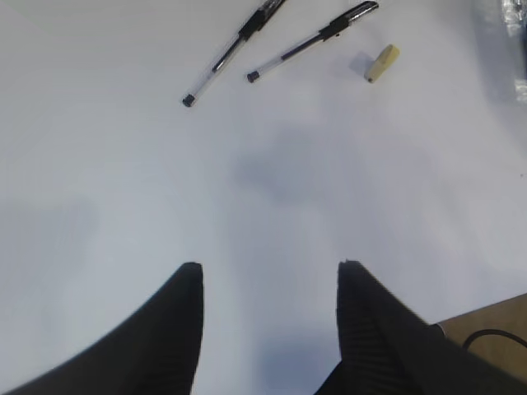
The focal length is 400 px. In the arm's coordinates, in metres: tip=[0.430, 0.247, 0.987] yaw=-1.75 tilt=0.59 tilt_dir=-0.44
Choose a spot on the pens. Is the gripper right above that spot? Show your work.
Pens: pixel (235, 48)
Spot straight below the gripper: (222, 274)
Gap right in the image ≈ 0.006 m
Gap up in the image ≈ 0.200 m
Image right, in the arm's axes = (cos(yaw), sin(yaw)) = (cos(-1.75), sin(-1.75)) = (-0.178, -0.984)
Image up, in the arm's axes = (-sin(yaw), cos(yaw)) = (0.984, -0.178)
Move = gap right * image right + gap up * image up = 0.006 * (-0.178, -0.984) + 0.200 * (0.984, -0.178) = (0.196, -0.042) m
Target = tip + move = (0.430, 0.247) + (0.196, -0.042) = (0.626, 0.205) m
Distance to move = sqrt(0.196^2 + (-0.042)^2) = 0.200 m
Lined up (within 0.02 m)? 0.200 >= 0.02, so no
